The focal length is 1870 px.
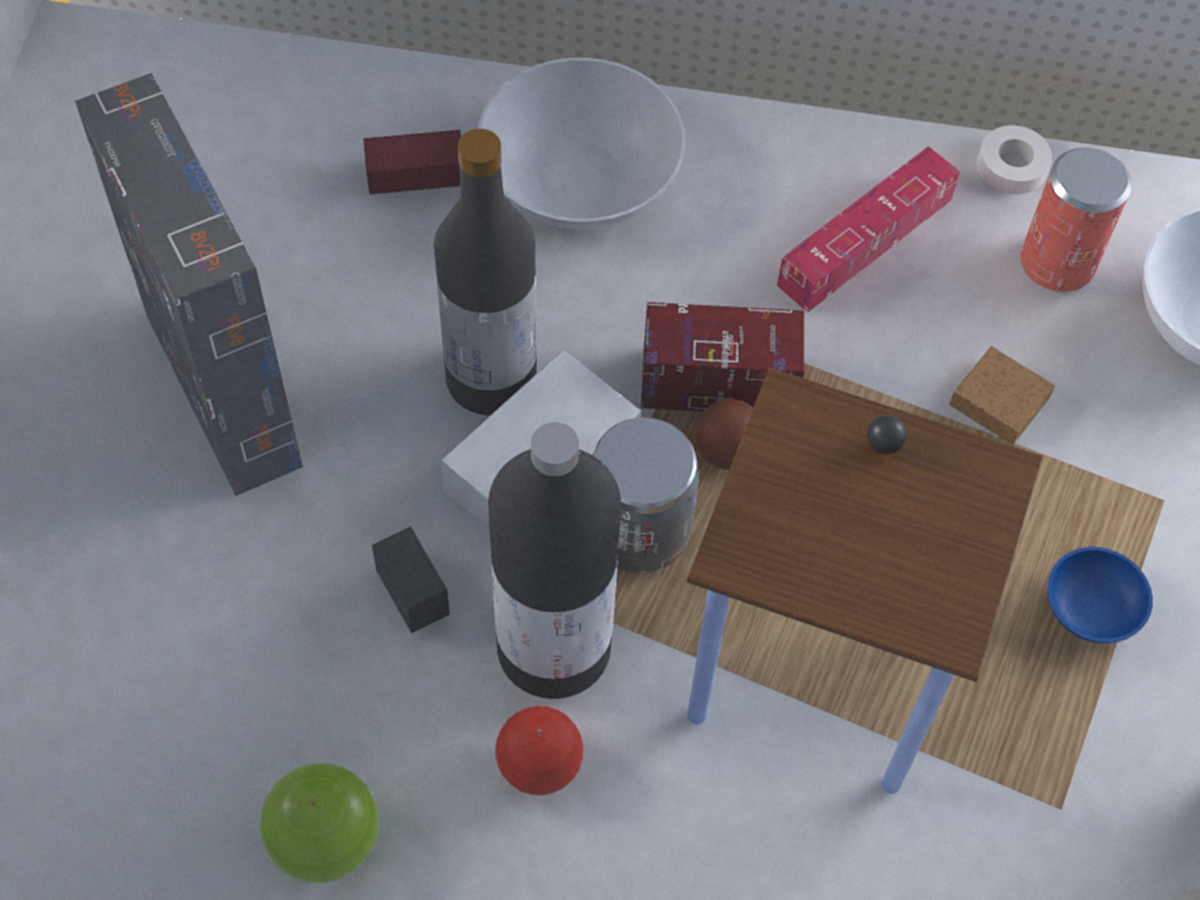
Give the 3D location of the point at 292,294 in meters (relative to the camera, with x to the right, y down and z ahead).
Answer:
(-0.262, -0.132, 1.589)

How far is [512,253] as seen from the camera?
4.482 feet

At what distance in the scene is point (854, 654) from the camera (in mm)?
1435

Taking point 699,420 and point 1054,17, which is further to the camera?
point 1054,17

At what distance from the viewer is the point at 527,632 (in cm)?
131.5

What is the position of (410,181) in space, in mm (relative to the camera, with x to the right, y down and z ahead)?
(-166, -235, 1634)

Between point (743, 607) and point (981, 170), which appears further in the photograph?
point (981, 170)

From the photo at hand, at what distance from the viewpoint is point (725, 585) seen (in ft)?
3.87

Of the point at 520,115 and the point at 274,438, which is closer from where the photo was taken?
the point at 274,438

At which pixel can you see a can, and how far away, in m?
(1075, 219), 1.519 m

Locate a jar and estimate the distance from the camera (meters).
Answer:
(651, 490), 1.376 meters

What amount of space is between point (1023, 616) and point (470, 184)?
0.55 m

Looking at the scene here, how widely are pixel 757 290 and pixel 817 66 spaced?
0.30 m

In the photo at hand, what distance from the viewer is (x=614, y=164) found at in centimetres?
166.2

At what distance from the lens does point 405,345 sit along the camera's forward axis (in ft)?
5.14

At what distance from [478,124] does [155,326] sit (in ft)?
1.17

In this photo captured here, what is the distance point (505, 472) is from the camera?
4.007 feet

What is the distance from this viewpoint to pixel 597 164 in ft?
5.45

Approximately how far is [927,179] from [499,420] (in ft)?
1.45
